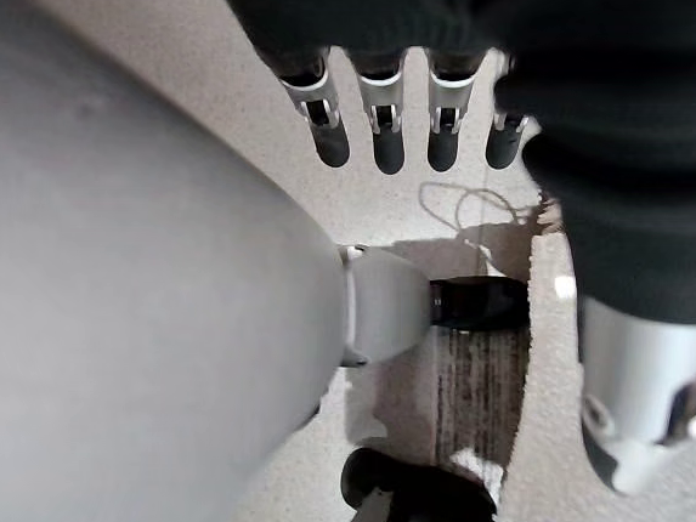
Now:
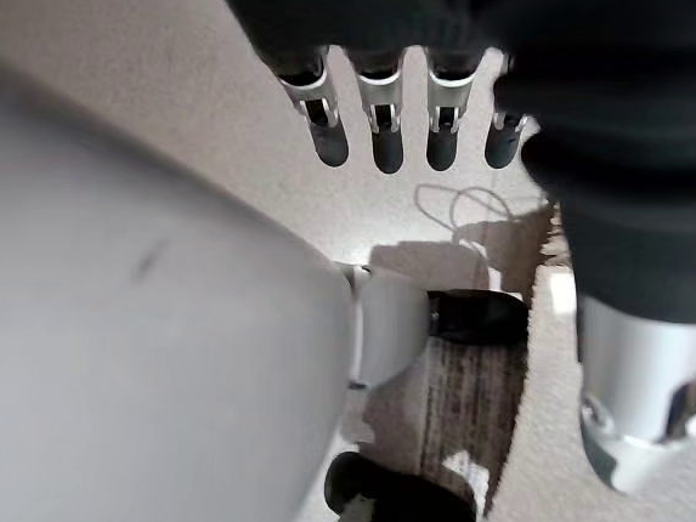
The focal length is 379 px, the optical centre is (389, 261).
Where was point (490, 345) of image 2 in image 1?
[496, 330]
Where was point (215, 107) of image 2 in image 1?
[207, 119]
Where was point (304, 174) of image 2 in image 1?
[299, 177]
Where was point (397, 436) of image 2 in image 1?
[411, 428]
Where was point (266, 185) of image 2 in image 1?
hidden
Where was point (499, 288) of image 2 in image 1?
[500, 273]
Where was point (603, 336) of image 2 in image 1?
on the gripper
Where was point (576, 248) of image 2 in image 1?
on the gripper
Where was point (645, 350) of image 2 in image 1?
on the gripper
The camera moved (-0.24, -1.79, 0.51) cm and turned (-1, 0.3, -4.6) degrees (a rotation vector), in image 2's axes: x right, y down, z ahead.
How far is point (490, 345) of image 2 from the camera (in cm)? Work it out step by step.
In image 1: (496, 330)
Lens distortion: small
With the camera's turn undone = (496, 330) rotated by (1, -0.3, 4.6) degrees = (488, 331)
Parallax in y = 331 - 345 = -14 px
Pixels from centre = 331 - 261 = 70 px
Depth = (focal length * move down - pixels from centre * move ahead) / parallax = (379 * (-1.79) - 70 * 0.51) / (-14) = (-678.41 - 35.7) / (-14) = -714.11 / (-14) = 51.0 cm
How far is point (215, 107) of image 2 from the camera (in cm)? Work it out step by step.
In image 1: (207, 119)
Lens distortion: small
With the camera's turn undone = (207, 119) rotated by (1, -0.3, 4.6) degrees = (216, 97)
Parallax in y = 97 - 107 = -10 px
Pixels from centre = 97 - 261 = -164 px
Depth = (focal length * move down - pixels from centre * move ahead) / parallax = (379 * (-1.79) - (-164) * 0.51) / (-10) = (-678.41 - (-83.64)) / (-10) = -594.77 / (-10) = 59.5 cm
